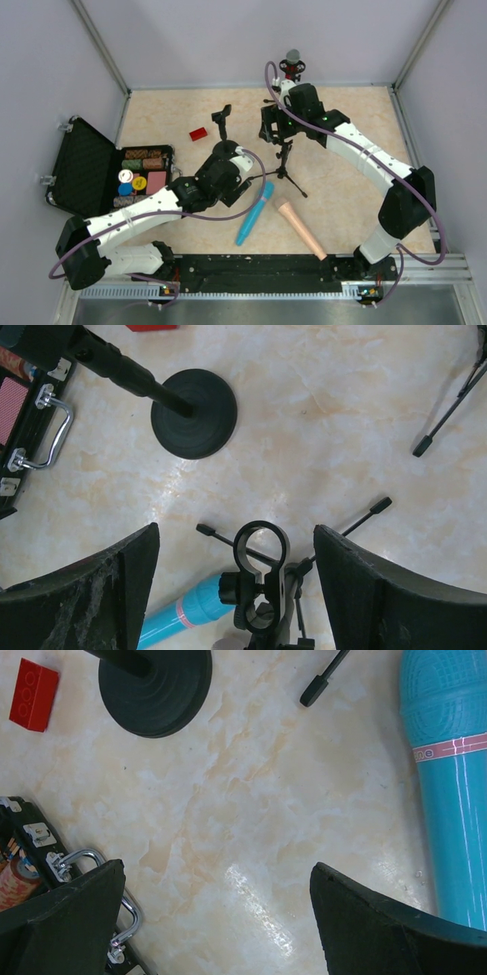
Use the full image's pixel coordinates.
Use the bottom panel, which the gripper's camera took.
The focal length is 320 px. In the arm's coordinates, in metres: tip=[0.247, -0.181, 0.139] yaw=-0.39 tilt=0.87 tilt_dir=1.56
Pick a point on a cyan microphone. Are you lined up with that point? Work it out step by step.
Cyan microphone: pixel (455, 799)
Where the gripper would land if lowered straight down: (275, 840)
Error right in the picture ≈ 0.113 m
Error up in the picture ≈ 0.032 m
Picture right, in the arm's axes = (cos(yaw), sin(yaw)) = (cos(-0.39), sin(-0.39)) = (0.925, -0.380)
Picture up, in the arm's axes = (-sin(yaw), cos(yaw)) = (0.380, 0.925)
Move = error right × picture right + error up × picture up = 0.113 × (0.925, -0.380) + 0.032 × (0.380, 0.925) = (0.117, -0.013) m
Target = tip + move = (0.247, -0.181) + (0.117, -0.013) = (0.364, -0.194) m
Distance to move = √(0.117² + (-0.013)²) = 0.118 m
Lined up (within 0.02 m)? 0.118 ≥ 0.02, so no
